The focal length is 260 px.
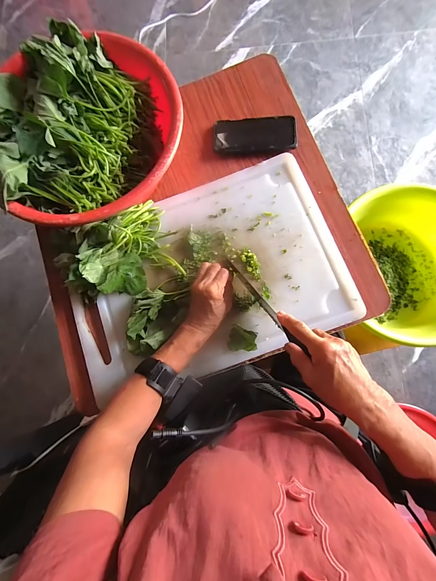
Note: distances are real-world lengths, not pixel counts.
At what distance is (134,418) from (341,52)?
1539mm

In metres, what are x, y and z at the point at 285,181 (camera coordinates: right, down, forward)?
(0.128, -0.208, 0.501)

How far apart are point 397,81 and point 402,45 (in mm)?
176

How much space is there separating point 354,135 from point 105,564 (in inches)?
52.82

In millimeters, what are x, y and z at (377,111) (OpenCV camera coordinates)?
(650, -729, 1073)

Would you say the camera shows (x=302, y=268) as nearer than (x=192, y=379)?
No

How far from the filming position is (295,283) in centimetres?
46.7

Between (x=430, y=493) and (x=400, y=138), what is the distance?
1251mm

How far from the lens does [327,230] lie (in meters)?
0.474

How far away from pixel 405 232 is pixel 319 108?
2.288 ft

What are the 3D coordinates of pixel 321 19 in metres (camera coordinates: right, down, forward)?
(0.448, -1.172, 1.136)

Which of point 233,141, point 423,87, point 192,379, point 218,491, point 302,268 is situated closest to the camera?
point 218,491

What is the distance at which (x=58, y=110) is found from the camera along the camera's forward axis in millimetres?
436

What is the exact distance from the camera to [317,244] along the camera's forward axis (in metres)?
0.474

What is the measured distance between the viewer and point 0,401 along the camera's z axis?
0.900m

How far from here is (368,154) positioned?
41.05 inches

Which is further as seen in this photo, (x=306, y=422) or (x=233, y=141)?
(x=233, y=141)

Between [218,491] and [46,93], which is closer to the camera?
[218,491]

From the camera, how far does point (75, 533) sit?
8.70 inches

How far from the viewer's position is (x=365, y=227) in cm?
76.8

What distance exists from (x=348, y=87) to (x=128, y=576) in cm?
149.8

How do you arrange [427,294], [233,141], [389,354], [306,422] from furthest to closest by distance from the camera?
[389,354] > [427,294] > [233,141] > [306,422]

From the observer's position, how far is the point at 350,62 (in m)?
1.107
